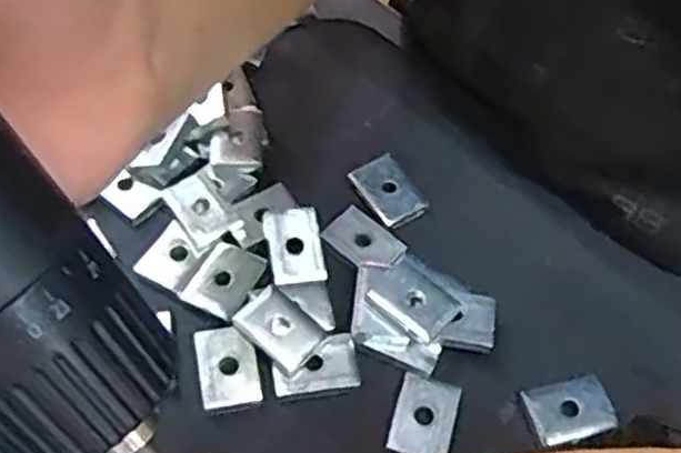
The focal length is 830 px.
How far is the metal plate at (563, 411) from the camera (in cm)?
27.7
